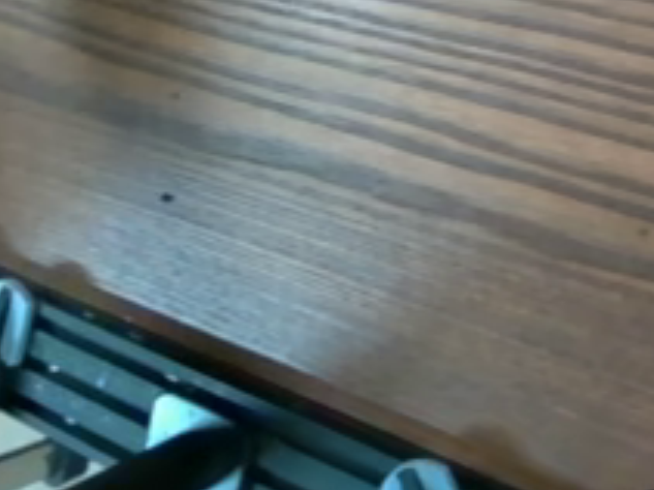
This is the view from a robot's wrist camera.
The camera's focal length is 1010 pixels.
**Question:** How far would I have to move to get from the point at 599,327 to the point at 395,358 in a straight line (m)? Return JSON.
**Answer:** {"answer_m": 0.08}

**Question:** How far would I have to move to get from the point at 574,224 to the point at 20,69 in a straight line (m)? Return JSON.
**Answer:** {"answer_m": 0.26}

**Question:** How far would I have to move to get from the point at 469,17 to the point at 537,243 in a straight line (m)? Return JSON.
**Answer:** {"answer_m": 0.08}

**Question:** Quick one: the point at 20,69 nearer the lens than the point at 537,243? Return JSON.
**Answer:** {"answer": false}

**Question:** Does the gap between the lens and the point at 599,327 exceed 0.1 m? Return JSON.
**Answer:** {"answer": true}

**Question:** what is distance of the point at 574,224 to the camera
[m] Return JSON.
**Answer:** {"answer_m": 0.36}

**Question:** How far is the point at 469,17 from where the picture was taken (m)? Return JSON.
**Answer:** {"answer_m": 0.37}

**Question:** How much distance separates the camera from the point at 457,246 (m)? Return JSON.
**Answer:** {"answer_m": 0.38}

